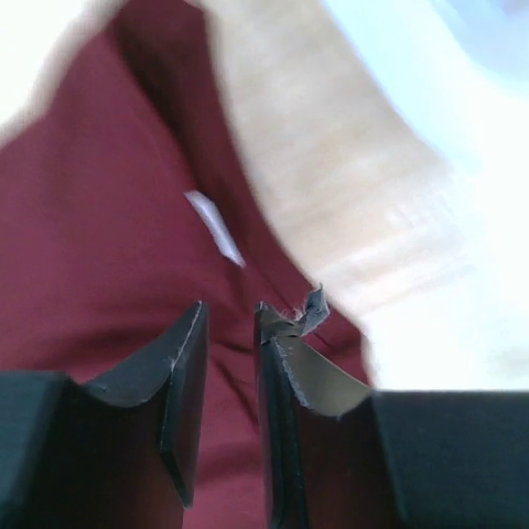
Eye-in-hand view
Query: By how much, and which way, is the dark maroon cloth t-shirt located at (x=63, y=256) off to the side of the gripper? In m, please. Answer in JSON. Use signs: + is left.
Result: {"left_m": 0.10}
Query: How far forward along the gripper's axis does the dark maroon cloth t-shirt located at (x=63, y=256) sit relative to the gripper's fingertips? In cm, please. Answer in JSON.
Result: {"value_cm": 8}
